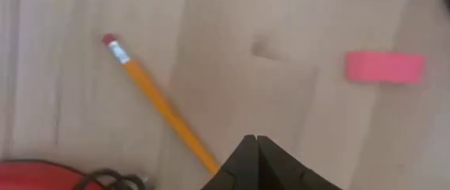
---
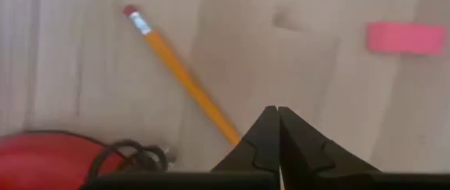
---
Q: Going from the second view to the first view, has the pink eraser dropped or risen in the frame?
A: Dropped
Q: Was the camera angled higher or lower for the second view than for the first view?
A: Lower
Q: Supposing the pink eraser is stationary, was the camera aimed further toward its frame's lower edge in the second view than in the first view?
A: Yes
